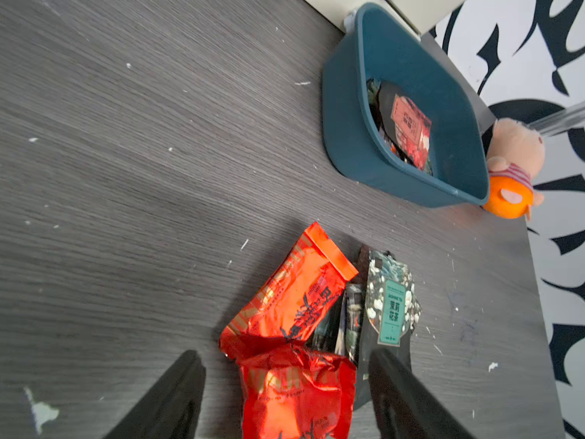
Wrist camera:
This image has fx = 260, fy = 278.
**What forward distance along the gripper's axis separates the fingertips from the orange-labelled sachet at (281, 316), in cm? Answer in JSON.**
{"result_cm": 6.8}

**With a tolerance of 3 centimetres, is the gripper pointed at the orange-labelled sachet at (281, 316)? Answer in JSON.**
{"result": false}

